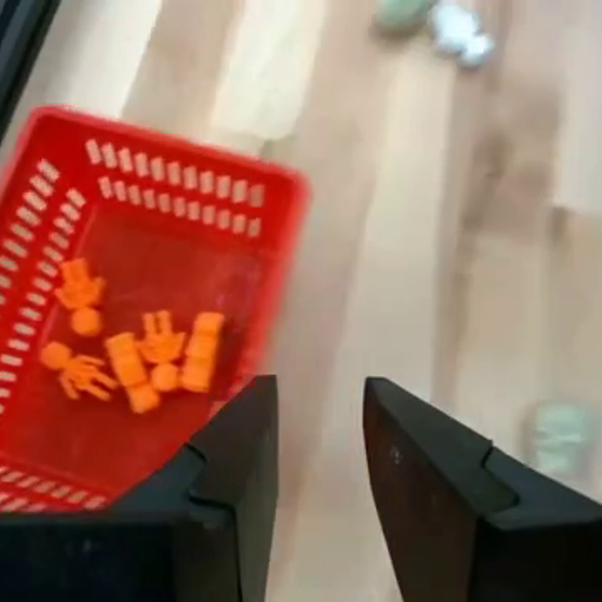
A puck slides from the orange skeleton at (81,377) horizontally toward the left border of the image. Will it go over the image's central vertical line?
no
On which side of the orange skeleton, left or right as the camera sees it, should a brace go so it doesn't tip when the gripper pulls it sideways?
right
